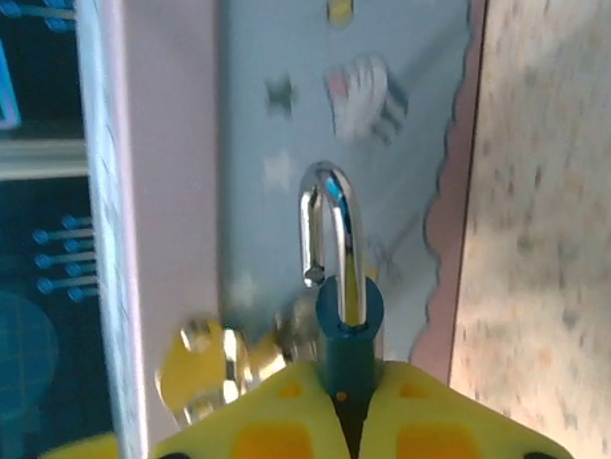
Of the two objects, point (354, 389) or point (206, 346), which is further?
point (206, 346)

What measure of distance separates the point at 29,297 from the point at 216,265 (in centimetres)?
78.7

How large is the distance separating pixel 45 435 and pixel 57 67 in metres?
0.49

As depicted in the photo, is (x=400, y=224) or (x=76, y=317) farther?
(x=76, y=317)

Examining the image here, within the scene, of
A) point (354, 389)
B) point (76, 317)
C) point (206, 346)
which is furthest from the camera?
point (76, 317)

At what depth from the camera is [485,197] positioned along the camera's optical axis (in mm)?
114

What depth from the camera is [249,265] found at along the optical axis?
0.10m

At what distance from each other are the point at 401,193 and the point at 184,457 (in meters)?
0.06

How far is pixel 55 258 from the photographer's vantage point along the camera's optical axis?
0.80 meters

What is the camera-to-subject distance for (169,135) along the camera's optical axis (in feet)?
0.27

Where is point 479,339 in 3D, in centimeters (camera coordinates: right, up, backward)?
(4.1, -2.6, -12.1)

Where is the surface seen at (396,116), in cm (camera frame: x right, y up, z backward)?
(1.8, 2.2, -9.9)

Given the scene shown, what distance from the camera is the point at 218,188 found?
89mm

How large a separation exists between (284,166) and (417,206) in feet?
0.11

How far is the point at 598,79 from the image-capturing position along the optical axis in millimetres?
85

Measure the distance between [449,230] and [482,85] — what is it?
0.109 feet

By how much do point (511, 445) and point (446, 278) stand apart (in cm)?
6.1

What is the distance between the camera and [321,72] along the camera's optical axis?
0.09 metres

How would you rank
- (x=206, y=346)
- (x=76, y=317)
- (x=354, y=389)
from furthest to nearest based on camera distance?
(x=76, y=317), (x=206, y=346), (x=354, y=389)

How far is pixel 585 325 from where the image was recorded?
0.09 meters

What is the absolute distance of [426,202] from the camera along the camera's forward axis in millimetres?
111

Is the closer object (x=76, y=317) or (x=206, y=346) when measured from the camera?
(x=206, y=346)

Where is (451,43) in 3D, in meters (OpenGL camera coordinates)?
(0.030, 0.038, -0.101)
